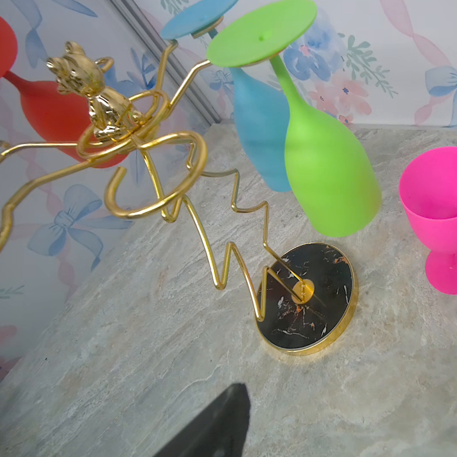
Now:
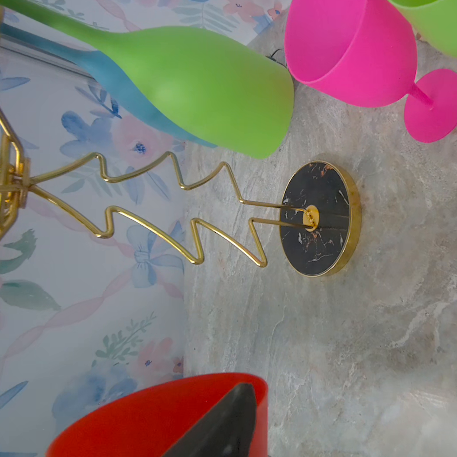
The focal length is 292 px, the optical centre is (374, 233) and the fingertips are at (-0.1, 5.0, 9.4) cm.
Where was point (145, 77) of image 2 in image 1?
[301, 140]
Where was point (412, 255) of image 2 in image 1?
[390, 380]
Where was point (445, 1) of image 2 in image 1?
out of view
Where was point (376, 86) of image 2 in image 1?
[446, 242]
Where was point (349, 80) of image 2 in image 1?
[438, 231]
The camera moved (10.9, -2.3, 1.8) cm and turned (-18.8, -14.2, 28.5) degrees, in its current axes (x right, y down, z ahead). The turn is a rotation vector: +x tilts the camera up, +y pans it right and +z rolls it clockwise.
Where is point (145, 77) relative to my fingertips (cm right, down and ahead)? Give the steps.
Match in image 1: (301, 140)
Lens distortion: small
With the camera's turn undone = (301, 140) rotated by (18.8, 14.2, -28.5) degrees = (304, 66)
Shift in x = 304 - 145 = 159 px
Pixels from centre = 304 - 374 = -70 px
Depth = (focal length × move right - pixels from centre × move ahead) / shift = (292 × 10.9 - (-70) × 1.8) / 159 = (3182.8 - (-126)) / 159 = 3308.8 / 159 = 20.8 cm
Right of the camera ≈ -16.3 cm
Down from the camera ≈ -10.4 cm
Offset = (right, down, depth) - fingertips = (-16.3, -10.4, 20.8) - (-0.1, 5.0, 9.4) = (-16.2, -15.4, 11.4) cm
Would closing now pinch that exact spot? no
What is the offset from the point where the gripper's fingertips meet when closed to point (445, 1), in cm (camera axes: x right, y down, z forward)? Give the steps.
Match in image 1: out of view, so can't triangulate
Depth ≈ 14.1 cm
Right of the camera ≈ 3.5 cm
Down from the camera ≈ -10.5 cm
Offset = (right, down, depth) - fingertips = (3.5, -10.5, 14.1) - (-0.1, 5.0, 9.4) = (3.6, -15.5, 4.7) cm
Would closing now pinch that exact spot? no
